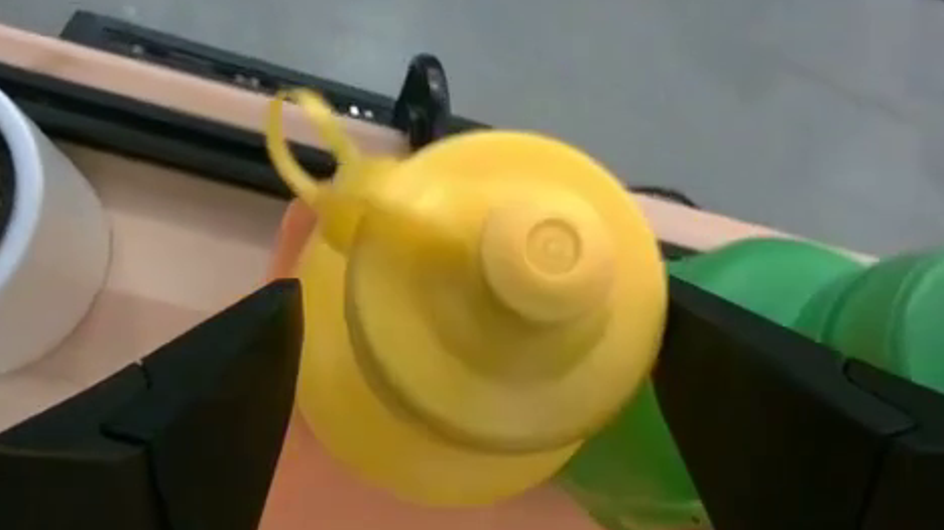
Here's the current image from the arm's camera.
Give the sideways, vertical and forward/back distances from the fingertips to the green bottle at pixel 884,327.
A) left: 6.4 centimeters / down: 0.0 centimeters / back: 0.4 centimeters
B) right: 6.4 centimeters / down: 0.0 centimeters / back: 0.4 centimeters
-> B)
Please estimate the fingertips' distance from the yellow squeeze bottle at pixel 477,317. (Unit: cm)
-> 2.5 centimeters
